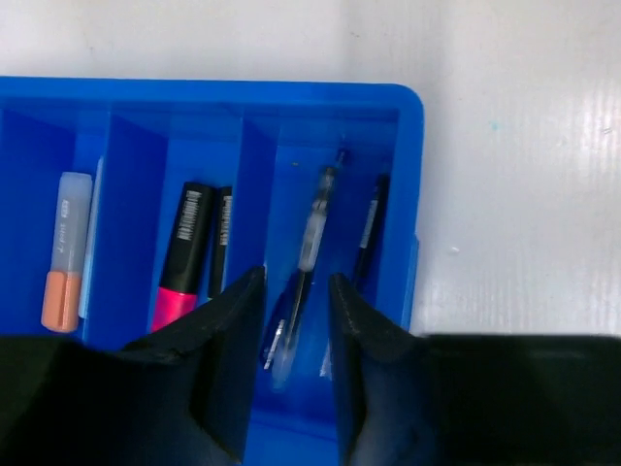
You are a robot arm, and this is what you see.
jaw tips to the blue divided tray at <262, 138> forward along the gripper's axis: 11 cm.
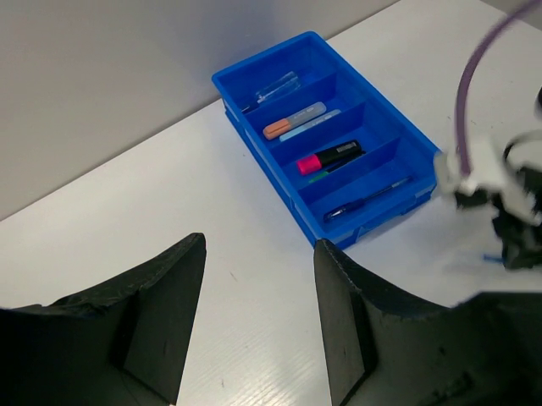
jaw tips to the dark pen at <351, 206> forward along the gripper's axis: 23 cm.
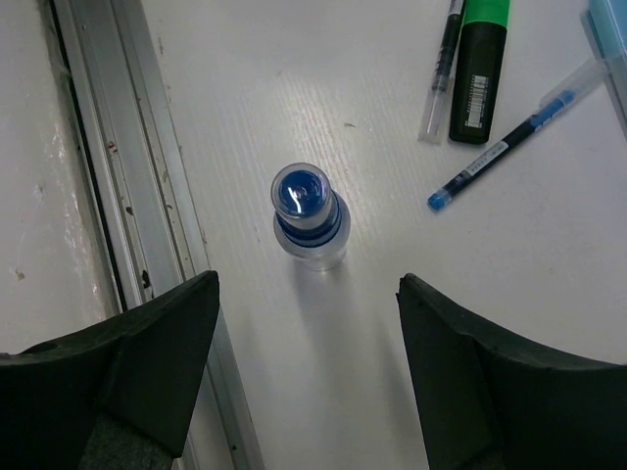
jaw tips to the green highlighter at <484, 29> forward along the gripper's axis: 17 cm.
